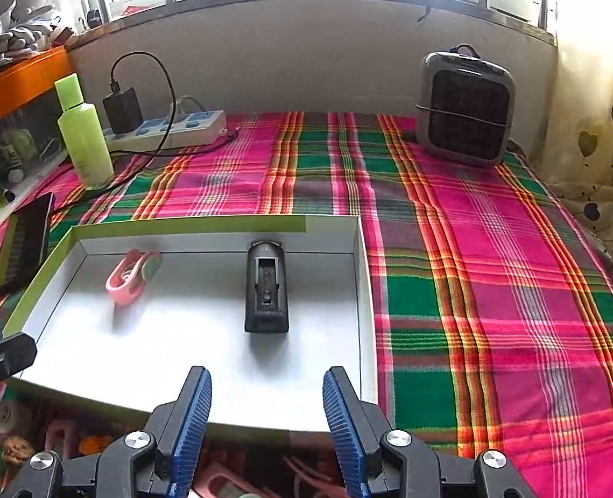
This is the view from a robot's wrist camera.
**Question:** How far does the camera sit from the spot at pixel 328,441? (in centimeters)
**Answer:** 13.2

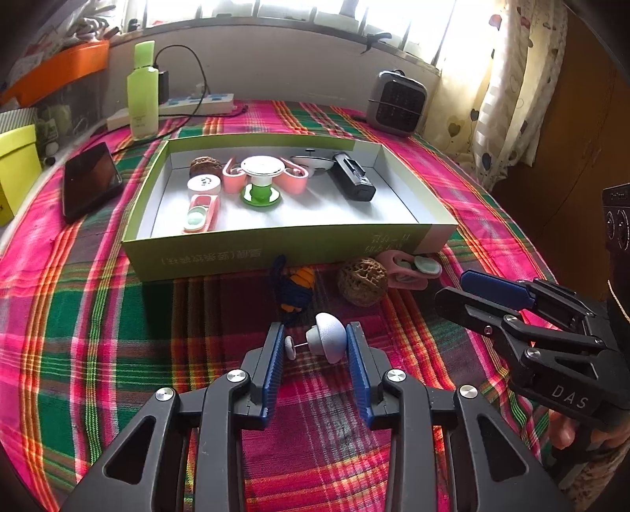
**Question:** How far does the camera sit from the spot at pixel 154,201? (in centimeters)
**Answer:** 15.6

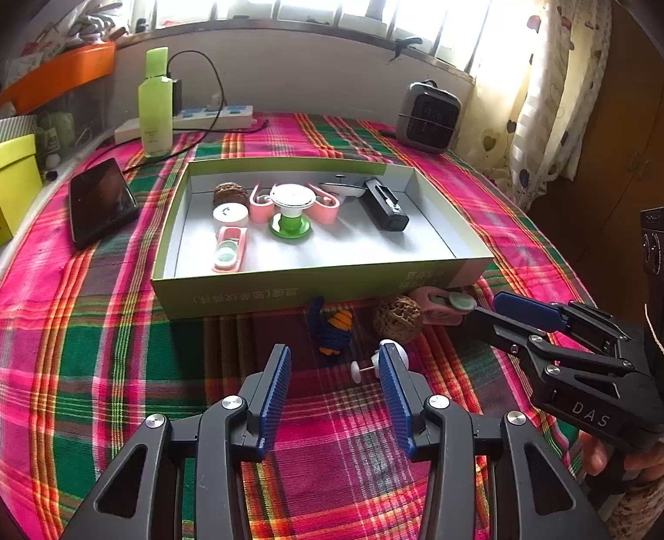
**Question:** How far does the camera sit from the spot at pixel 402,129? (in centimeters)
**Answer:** 43.9

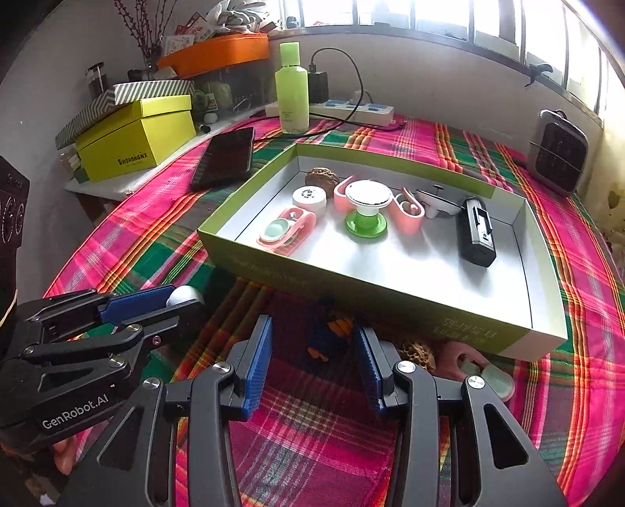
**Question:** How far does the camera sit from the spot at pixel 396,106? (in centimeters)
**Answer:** 46.8

